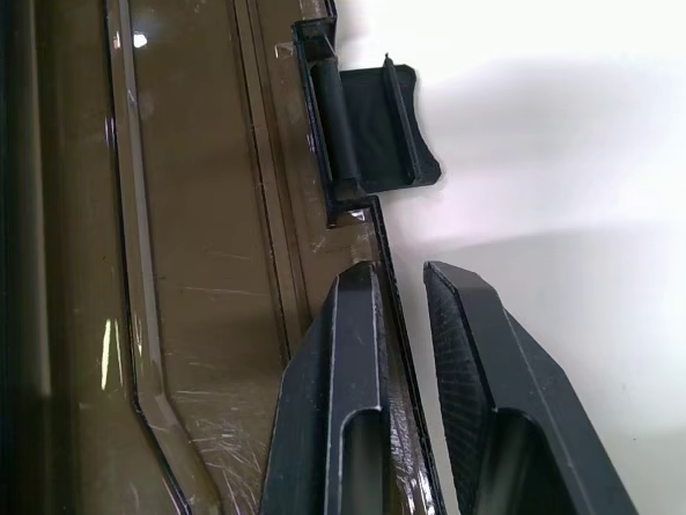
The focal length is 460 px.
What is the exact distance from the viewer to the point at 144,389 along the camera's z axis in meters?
0.097

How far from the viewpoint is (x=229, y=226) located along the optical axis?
0.107 metres

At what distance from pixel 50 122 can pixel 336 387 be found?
99 mm

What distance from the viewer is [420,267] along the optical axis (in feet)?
0.363

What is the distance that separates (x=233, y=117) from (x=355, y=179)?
4.0cm

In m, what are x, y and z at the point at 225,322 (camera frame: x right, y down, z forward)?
(-0.027, 0.015, 0.103)

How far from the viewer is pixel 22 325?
98 mm

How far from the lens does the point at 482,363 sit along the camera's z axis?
6.5 cm

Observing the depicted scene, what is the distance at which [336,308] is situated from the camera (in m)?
0.077

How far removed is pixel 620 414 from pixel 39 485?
0.408 feet

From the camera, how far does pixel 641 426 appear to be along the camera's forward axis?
0.102 metres

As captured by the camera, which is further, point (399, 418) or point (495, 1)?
point (495, 1)

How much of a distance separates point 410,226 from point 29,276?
0.089 m

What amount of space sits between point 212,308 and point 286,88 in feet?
0.201

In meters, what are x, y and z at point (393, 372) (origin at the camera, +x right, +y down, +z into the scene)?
(0.011, 0.024, 0.095)

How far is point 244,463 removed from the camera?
9.5cm

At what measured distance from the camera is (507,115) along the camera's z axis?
0.120m

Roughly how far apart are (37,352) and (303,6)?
0.109 meters

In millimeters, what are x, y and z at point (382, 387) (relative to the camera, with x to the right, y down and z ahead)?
(5, 18, 64)
